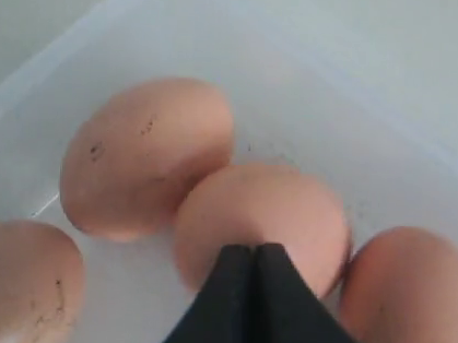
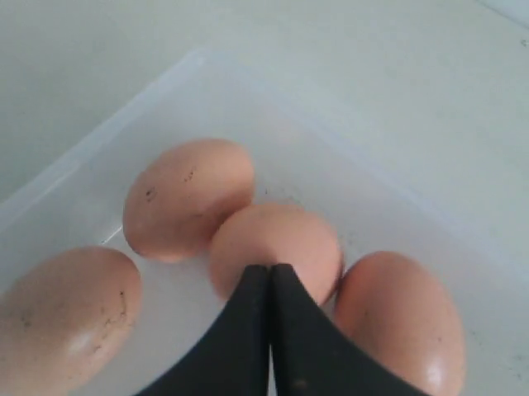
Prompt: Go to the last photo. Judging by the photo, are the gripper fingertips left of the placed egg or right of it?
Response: left

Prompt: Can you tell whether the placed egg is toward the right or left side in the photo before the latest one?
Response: right

